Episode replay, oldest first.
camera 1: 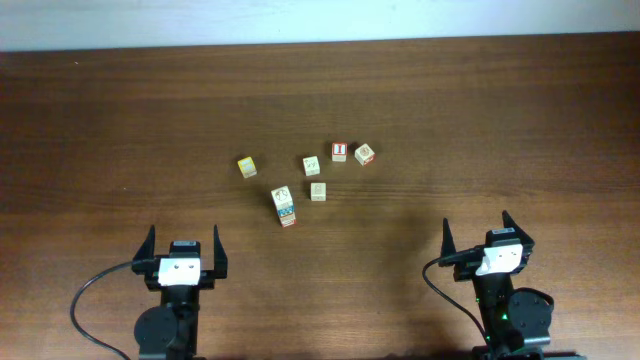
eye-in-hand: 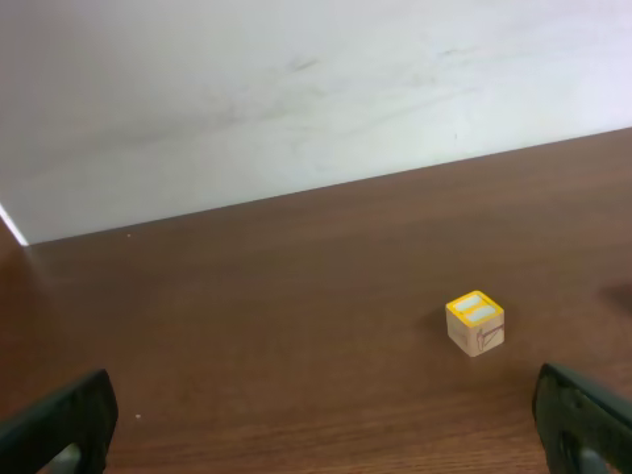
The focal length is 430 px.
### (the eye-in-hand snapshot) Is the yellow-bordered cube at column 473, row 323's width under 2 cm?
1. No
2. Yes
1

